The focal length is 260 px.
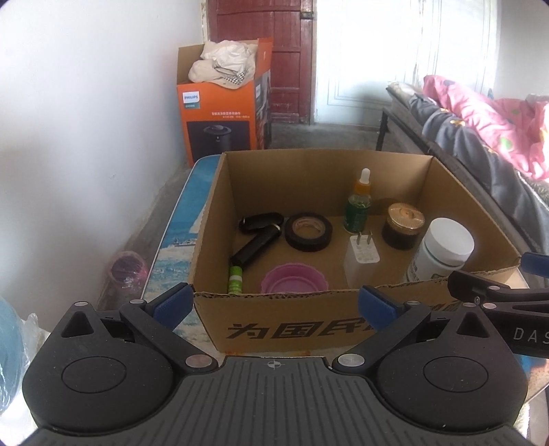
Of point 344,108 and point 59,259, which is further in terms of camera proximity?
point 344,108

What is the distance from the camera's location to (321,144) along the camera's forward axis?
5.675 feet

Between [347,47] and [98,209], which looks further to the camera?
[347,47]

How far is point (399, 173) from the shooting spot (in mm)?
353

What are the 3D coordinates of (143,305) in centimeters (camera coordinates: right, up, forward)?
(-5.4, -3.2, 9.2)

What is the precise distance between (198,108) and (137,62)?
0.423 m

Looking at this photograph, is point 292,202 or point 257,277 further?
point 292,202

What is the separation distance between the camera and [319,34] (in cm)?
150.0

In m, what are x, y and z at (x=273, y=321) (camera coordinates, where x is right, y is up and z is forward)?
(-0.002, -0.072, 0.187)

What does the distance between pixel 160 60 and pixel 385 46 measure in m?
1.594

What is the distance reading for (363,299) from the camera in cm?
12.3

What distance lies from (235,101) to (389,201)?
1.044 meters

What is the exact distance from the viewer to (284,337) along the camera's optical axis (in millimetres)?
208

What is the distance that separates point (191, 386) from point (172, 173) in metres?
1.502

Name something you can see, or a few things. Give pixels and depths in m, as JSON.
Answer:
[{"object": "cardboard box", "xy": [292, 324], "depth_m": 0.192}]

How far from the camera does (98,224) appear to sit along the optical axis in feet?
2.644

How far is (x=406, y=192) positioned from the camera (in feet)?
1.233

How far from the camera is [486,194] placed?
1.534ft
